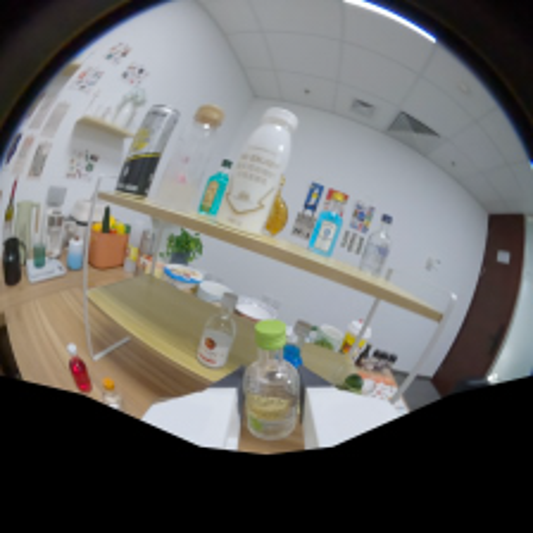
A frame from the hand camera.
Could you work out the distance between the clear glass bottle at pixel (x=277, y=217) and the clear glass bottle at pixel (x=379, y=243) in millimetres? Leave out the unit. 157
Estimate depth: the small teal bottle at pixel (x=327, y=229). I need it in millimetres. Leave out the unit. 280
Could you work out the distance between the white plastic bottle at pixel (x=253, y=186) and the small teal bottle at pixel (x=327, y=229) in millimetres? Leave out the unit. 136
